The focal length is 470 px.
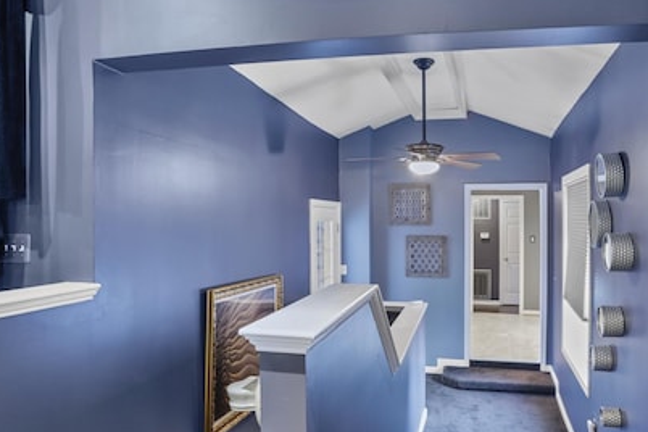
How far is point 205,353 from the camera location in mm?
2851

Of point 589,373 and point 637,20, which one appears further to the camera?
point 589,373

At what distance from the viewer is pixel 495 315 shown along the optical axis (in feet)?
27.1

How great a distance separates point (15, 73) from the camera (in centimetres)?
211

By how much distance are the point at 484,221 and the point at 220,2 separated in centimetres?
817

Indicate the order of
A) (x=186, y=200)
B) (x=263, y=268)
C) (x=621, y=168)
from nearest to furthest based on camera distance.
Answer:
(x=621, y=168), (x=186, y=200), (x=263, y=268)

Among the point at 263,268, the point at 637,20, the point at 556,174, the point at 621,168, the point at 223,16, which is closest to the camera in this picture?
the point at 637,20

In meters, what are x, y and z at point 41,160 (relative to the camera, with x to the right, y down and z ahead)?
(-1.17, -0.22, 2.16)

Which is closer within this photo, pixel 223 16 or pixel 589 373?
pixel 223 16

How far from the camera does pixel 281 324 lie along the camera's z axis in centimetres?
137

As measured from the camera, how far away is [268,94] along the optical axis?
3.91 meters

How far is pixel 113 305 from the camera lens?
219cm

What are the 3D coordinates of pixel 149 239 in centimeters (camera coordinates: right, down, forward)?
(-85, 13, 245)

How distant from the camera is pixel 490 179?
18.5 ft

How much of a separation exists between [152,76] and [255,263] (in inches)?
60.6

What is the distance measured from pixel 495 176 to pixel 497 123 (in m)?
0.64

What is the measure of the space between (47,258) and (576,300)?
12.1ft

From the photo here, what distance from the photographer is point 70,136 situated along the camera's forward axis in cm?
213

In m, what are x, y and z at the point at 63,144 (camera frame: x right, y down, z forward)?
(-1.06, -0.29, 2.14)

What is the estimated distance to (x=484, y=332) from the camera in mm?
6979

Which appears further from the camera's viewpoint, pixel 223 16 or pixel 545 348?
pixel 545 348

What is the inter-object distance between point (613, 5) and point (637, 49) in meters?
0.82

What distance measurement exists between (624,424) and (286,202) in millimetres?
3004
